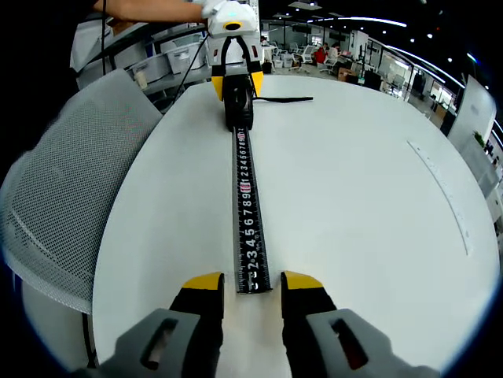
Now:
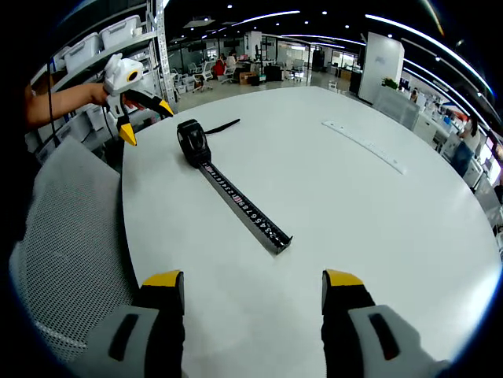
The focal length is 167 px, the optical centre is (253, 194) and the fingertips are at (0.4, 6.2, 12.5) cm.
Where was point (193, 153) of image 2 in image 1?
[235, 112]
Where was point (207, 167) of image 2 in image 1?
[240, 134]
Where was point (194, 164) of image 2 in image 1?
[229, 126]
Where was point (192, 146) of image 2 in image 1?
[231, 102]
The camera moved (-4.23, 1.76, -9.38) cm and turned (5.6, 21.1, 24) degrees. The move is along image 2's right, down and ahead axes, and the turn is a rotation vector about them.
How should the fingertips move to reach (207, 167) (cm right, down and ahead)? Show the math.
Match in image 1: (240, 134)
Lens distortion: small
Without the rotation = (240, 134) rotated by (-5.6, -21.1, -24) degrees = (153, 170)
Disparity in x = 153 − 207 = -54 px
Pixels from centre = 153 − 253 = -100 px
Depth = (focal length × move right − pixels from centre × move ahead) ÷ disparity = (167 × (-4.23) − (-100) × (-9.38)) ÷ (-54) = (-706.41 − 938) ÷ (-54) = -1644.41 ÷ (-54) = 30.5 cm
Right of the camera ≈ -8.9 cm
Down from the camera ≈ -5.1 cm
Offset = (right, down, depth) − fingertips = (-8.9, -5.1, 30.5) − (0.4, 6.2, 12.5) = (-9.3, -11.3, 18.0) cm
Between the fingers? no
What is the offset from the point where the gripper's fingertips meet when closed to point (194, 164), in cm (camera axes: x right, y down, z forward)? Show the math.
Match in image 1: (229, 126)
Lens distortion: small
Without the rotation = (229, 126) rotated by (-5.6, -21.1, -24) degrees = (136, 166)
Disparity in x = 136 − 194 = -58 px
Pixels from centre = 136 − 253 = -117 px
Depth = (focal length × move right − pixels from centre × move ahead) ÷ disparity = (167 × (-4.23) − (-117) × (-9.38)) ÷ (-58) = (-706.41 − 1097.46) ÷ (-58) = -1803.87 ÷ (-58) = 31.1 cm
Right of the camera ≈ -11.8 cm
Down from the camera ≈ -5.9 cm
Offset = (right, down, depth) − fingertips = (-11.8, -5.9, 31.1) − (0.4, 6.2, 12.5) = (-12.2, -12.1, 18.6) cm
Between the fingers? no
